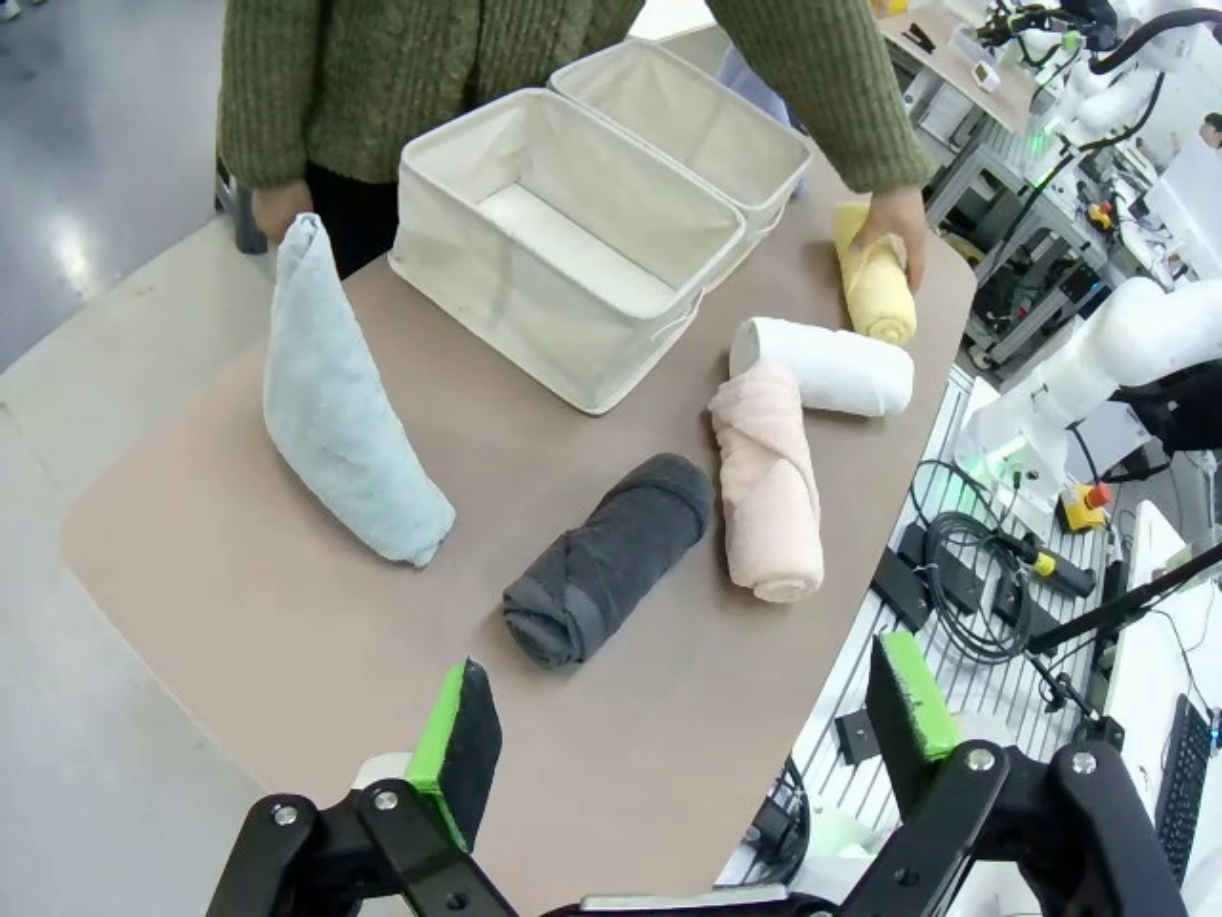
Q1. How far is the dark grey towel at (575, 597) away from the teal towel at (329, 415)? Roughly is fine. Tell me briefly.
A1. Approximately 8 inches.

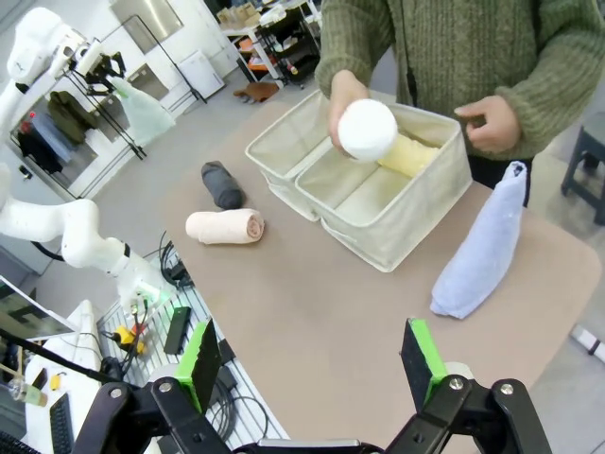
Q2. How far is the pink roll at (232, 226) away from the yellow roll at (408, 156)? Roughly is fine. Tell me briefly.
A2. Approximately 17 inches.

